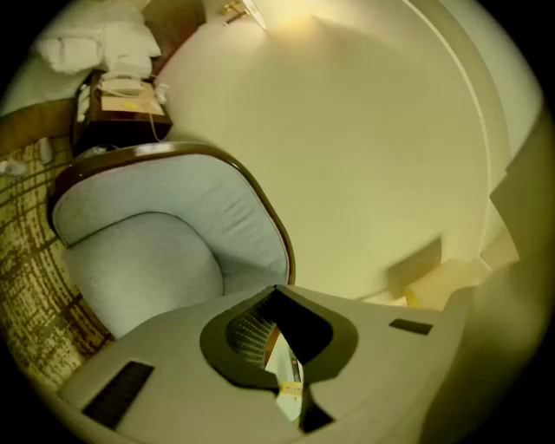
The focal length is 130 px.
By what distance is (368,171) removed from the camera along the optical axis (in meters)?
0.448

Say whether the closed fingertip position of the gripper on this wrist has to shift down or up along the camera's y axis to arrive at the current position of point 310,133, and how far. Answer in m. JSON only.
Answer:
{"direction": "up", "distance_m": 0.372}

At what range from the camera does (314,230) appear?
0.633 m

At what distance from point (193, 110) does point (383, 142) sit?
793 millimetres

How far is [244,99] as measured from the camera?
390 mm

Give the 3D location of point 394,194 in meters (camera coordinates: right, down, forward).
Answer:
(0.533, -0.111, 0.462)

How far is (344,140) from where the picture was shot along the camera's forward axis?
1.359ft

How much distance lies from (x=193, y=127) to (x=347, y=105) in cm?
62.7

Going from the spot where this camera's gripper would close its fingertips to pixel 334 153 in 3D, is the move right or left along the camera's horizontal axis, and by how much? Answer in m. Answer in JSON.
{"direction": "right", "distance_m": 0.220}

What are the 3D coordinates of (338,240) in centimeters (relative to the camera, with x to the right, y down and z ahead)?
(33.0, 11.0, 63.5)

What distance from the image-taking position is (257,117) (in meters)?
0.424

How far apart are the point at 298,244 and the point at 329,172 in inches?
15.81

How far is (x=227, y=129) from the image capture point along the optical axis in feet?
1.485

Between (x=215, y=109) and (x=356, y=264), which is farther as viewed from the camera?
(x=356, y=264)

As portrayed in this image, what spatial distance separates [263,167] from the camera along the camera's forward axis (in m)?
0.528

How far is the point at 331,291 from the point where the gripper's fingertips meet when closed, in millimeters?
980

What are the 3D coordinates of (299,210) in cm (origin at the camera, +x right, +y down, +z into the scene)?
(11.4, -4.2, 59.7)

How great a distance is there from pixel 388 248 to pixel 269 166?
78.0cm

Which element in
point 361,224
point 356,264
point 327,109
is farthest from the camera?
point 356,264

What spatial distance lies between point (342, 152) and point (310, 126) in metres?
0.153

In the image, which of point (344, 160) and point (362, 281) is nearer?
point (344, 160)

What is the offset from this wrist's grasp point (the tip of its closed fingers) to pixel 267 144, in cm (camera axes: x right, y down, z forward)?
(-3.7, -35.0, 36.6)

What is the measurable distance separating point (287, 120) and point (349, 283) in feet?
3.300

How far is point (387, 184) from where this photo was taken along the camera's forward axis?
45.1 cm

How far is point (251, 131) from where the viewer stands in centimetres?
45.2

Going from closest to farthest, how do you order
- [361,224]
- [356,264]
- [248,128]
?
[248,128] < [361,224] < [356,264]

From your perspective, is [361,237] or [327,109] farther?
[361,237]
